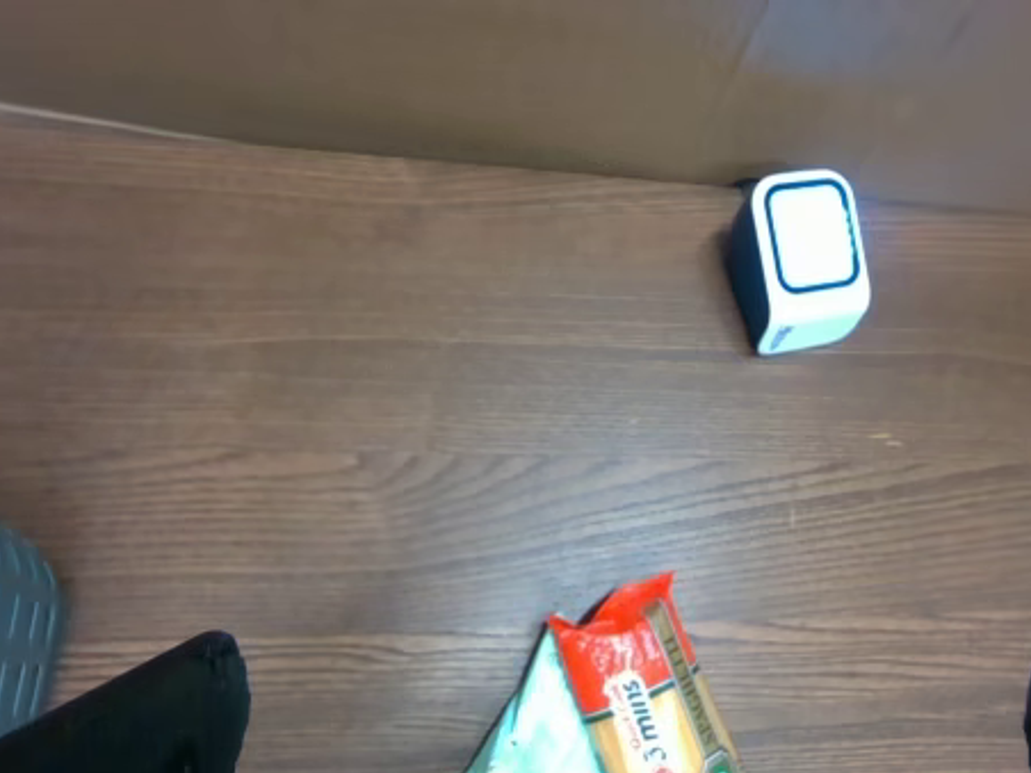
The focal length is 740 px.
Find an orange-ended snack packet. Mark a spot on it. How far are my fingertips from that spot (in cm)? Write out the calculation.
Where the fingertips would meet: pixel (620, 675), depth ≈ 9.5 cm
Orange-ended snack packet: pixel (639, 692), depth ≈ 47.5 cm
Ahead = object depth − fingertip depth = 47.5 − 9.5 = 38.0 cm
Right of the fingertips ≈ 0.9 cm
Down from the fingertips ≈ 14.5 cm
Distance = √(ahead² + right² + down²) = √(38.0² + 0.9² + 14.5²) = 40.7 cm
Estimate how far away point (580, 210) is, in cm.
62.8
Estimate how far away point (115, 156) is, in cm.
56.0
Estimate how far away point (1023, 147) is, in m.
0.638
